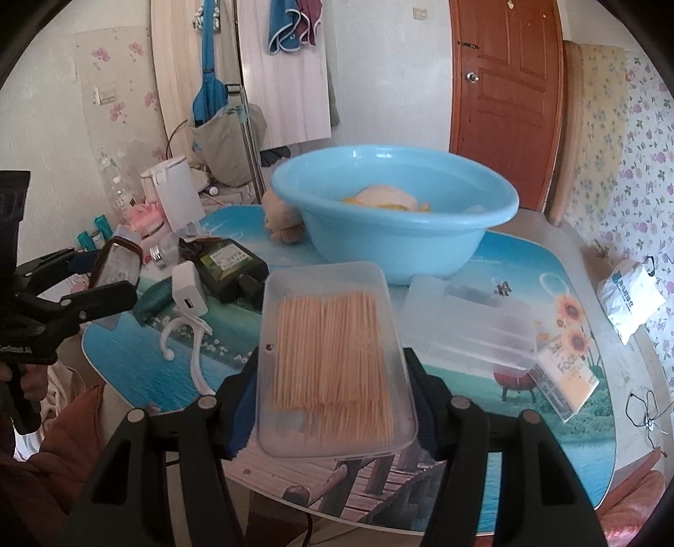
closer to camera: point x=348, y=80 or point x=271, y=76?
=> Point x=271, y=76.
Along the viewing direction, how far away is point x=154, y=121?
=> 0.659 metres.
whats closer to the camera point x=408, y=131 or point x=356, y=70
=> Point x=356, y=70.
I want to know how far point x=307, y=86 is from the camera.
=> 0.723 metres.
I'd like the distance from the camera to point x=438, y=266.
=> 0.192 metres.
